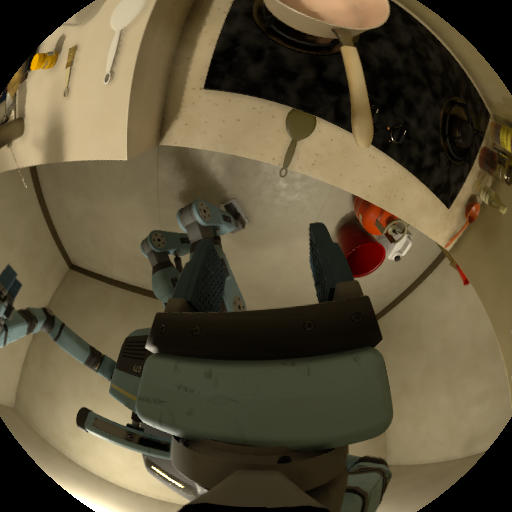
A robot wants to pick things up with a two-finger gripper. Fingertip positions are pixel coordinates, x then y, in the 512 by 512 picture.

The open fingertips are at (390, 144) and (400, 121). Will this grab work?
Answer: Yes

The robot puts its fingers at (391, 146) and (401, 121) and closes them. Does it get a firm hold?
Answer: Yes

